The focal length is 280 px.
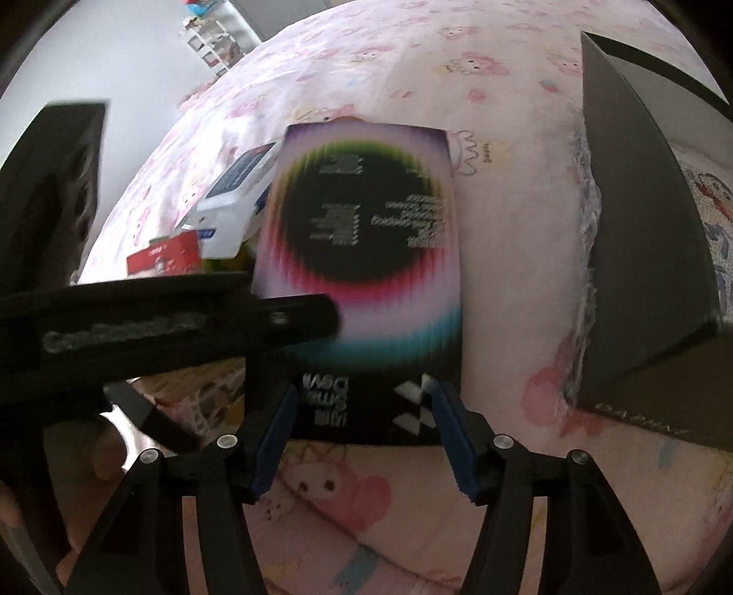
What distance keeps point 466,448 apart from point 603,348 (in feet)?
0.214

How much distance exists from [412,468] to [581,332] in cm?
10.6

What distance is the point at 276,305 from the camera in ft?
0.353

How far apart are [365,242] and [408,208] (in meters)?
0.030

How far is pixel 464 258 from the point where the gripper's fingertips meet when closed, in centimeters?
8.8

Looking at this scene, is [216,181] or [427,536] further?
[216,181]

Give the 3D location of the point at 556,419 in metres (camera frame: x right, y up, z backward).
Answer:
(0.094, -0.051, -0.106)

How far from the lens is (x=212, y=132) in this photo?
0.366m

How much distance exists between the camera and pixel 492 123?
17.2 centimetres

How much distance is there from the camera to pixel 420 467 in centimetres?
12.2

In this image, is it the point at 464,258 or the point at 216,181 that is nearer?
the point at 464,258

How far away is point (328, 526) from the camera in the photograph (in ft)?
0.418

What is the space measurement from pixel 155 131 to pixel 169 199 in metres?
1.867

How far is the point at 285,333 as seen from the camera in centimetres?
10.8

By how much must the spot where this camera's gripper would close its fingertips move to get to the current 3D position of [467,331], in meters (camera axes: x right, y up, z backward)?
(0.052, 0.028, -0.004)

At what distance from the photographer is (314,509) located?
5.23 inches

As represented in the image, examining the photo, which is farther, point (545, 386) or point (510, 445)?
point (545, 386)

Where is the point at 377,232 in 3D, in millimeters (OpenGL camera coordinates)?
(8, 40, -135)

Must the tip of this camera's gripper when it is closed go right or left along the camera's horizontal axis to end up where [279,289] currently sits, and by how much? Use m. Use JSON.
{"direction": "left", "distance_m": 0.040}

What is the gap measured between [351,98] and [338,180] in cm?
21.4

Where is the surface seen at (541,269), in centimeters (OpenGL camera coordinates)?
(9.6, 2.3, -12.8)

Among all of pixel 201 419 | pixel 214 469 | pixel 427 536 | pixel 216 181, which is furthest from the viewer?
pixel 216 181

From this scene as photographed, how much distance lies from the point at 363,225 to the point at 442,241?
0.040m

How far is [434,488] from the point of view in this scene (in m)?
0.116

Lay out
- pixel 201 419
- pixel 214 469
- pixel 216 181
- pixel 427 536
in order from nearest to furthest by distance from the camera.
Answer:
pixel 214 469, pixel 427 536, pixel 201 419, pixel 216 181

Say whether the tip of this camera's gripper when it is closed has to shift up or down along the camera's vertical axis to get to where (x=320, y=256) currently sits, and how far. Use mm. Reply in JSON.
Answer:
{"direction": "up", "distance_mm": 64}

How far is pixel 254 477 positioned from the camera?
2.56 inches
